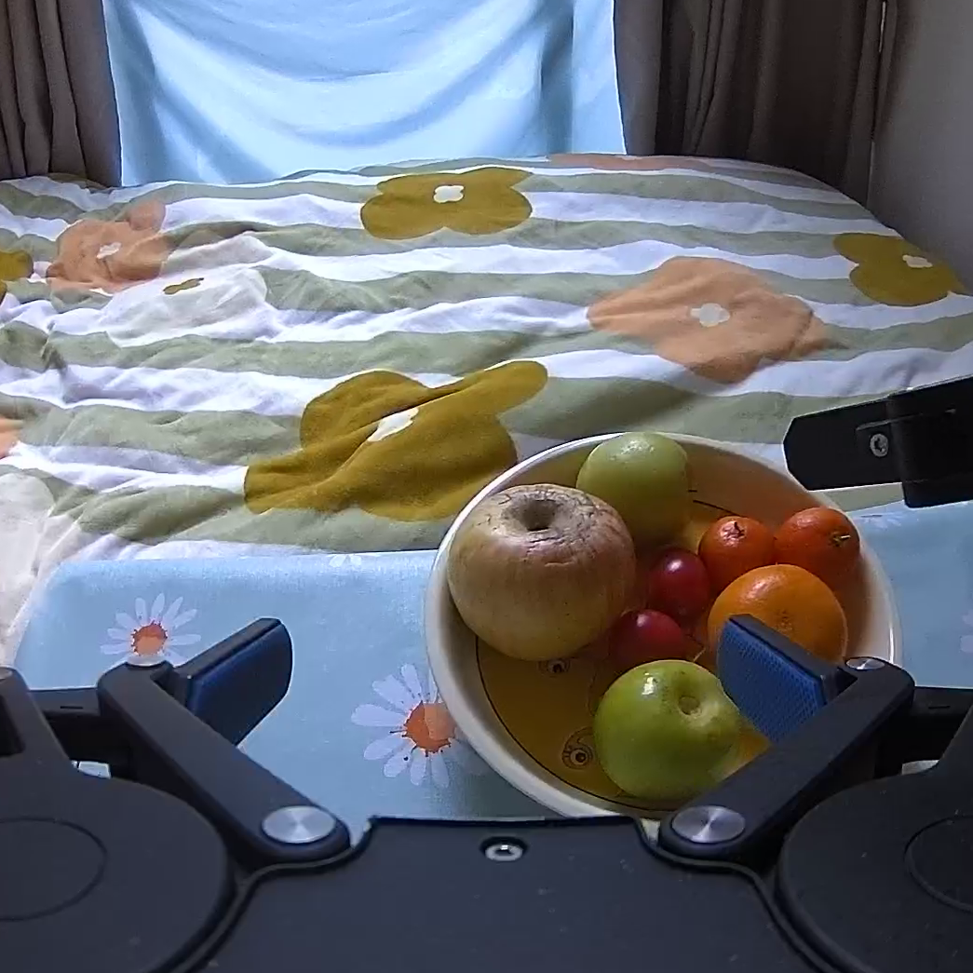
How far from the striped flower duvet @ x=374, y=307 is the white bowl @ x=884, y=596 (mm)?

I'd say 725 millimetres.

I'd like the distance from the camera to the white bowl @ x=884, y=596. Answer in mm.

269 millimetres, roughly.

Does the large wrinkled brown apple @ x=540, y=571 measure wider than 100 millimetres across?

nope

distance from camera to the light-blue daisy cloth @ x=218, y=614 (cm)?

Maybe 31.3 centimetres.

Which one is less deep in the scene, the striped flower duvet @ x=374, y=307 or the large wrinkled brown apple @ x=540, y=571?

The large wrinkled brown apple is closest.

